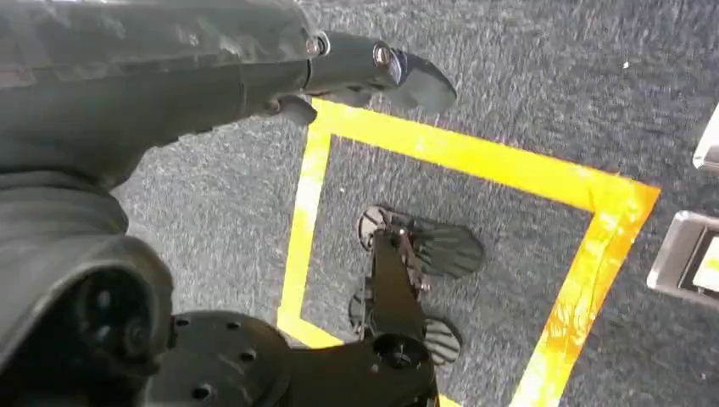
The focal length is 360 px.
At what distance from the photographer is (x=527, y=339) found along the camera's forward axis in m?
0.57

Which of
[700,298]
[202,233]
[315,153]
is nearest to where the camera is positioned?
[700,298]

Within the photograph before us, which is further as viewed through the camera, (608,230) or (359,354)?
(608,230)

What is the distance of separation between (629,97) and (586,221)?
16.7 centimetres

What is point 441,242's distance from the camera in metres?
0.59

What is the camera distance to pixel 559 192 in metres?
0.51

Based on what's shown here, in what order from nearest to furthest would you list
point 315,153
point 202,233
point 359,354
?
point 359,354
point 315,153
point 202,233

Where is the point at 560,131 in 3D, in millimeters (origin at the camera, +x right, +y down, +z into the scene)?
(264, -100, 490)

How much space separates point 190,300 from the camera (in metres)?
0.97

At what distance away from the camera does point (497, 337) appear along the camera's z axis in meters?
0.59

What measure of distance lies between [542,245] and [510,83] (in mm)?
237

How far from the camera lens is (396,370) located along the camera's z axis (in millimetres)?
270

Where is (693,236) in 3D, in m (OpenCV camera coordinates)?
(0.405, 0.039, 0.444)

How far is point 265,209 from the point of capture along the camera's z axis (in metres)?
0.78

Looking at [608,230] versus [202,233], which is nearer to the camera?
[608,230]

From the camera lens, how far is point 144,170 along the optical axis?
966 mm

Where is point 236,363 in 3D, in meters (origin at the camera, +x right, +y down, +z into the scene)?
(-0.070, 0.086, 0.196)

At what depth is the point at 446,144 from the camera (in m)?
0.56

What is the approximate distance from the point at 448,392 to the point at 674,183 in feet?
1.57

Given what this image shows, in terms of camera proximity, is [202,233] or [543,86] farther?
[202,233]

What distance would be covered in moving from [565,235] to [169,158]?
2.900 ft

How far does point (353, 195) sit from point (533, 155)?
30.8cm

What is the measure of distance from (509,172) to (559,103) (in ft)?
0.37
